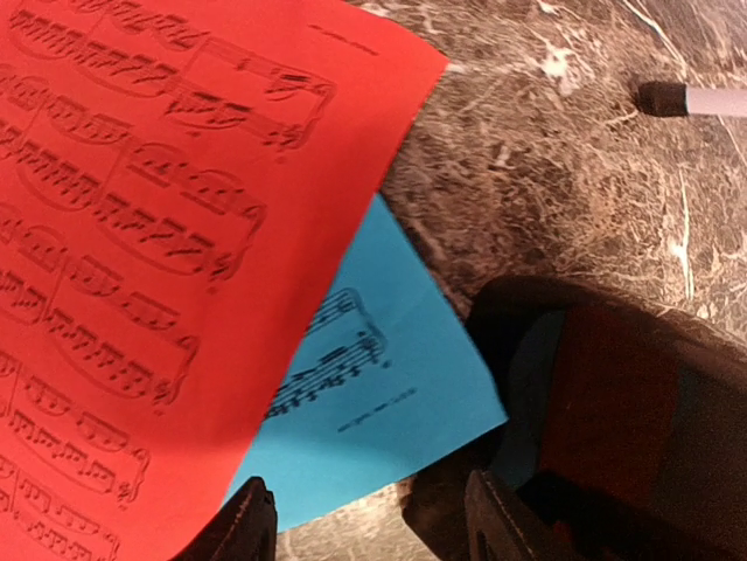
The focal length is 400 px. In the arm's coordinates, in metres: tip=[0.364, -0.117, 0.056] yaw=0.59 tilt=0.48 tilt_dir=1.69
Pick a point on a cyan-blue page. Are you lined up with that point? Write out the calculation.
Cyan-blue page: at (374, 385)
Where the gripper would land: (350, 449)
Error right in the image ≈ 0.007 m
Error up in the image ≈ 0.022 m
Image right, in the arm's axes = (cos(yaw), sin(yaw)) = (cos(0.59), sin(0.59)) = (0.831, 0.556)
Image up, in the arm's axes = (-sin(yaw), cos(yaw)) = (-0.556, 0.831)
Move = error right × image right + error up × image up = 0.007 × (0.831, 0.556) + 0.022 × (-0.556, 0.831) = (-0.006, 0.022) m
Goal = tip + move = (0.364, -0.117) + (-0.006, 0.022) = (0.358, -0.095) m
Length of the move = √((-0.006)² + 0.022²) = 0.023 m
Lined up (within 0.02 m)? 0.023 ≥ 0.02, so no
